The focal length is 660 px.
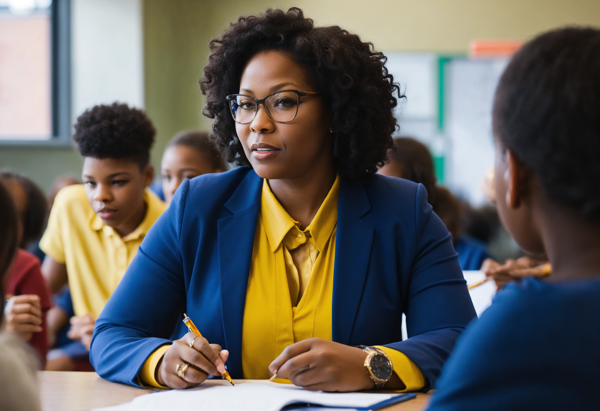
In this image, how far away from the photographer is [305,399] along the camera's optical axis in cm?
122

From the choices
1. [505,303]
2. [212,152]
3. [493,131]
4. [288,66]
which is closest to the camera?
[505,303]

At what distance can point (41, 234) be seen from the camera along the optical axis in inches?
128

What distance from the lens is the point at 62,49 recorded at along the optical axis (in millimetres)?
5824

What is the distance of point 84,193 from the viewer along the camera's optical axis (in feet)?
9.44

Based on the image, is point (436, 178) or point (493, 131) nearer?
point (493, 131)

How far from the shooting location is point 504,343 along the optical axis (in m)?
0.73

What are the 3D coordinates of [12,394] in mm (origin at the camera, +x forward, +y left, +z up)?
(728, 315, -207)

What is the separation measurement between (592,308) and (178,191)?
47.1 inches

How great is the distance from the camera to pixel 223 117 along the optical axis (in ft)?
6.31

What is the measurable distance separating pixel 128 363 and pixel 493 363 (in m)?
0.95

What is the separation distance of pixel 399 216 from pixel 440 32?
5162 millimetres

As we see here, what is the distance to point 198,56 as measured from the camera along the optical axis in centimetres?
635

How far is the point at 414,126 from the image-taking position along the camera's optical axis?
21.6ft

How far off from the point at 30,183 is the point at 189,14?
3.47 m

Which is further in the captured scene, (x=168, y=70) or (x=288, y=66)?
(x=168, y=70)

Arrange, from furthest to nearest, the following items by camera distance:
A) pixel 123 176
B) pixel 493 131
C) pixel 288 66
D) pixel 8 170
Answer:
pixel 8 170 > pixel 123 176 > pixel 288 66 > pixel 493 131

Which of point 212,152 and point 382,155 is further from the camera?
point 212,152

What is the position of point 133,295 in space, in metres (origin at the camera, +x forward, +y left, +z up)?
(1.62, 0.41, -0.22)

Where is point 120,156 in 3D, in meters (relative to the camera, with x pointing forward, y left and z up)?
(2.57, 0.70, 0.19)

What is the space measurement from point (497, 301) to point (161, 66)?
5541mm

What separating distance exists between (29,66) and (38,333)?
168 inches

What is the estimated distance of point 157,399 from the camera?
4.20 feet
